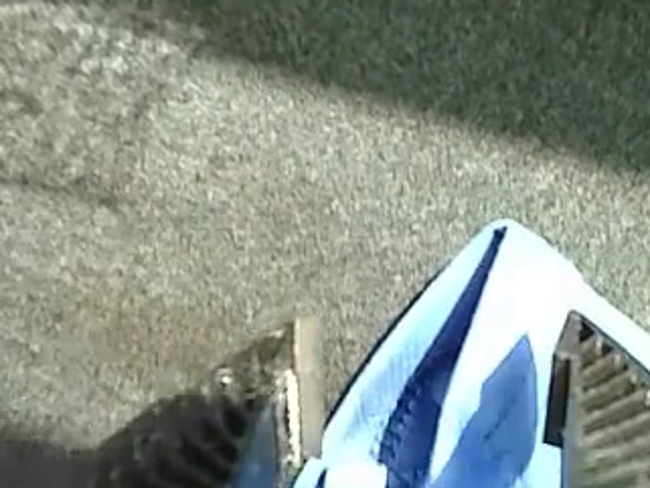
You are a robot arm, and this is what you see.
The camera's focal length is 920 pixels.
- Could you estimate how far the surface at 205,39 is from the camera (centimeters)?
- 16.1 cm
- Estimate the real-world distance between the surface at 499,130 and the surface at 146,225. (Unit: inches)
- 2.6 in
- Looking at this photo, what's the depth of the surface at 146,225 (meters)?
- 0.164 m
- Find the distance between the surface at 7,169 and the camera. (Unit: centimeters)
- 16.2 cm
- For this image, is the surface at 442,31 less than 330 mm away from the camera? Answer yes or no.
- yes
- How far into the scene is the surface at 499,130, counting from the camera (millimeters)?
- 164 mm
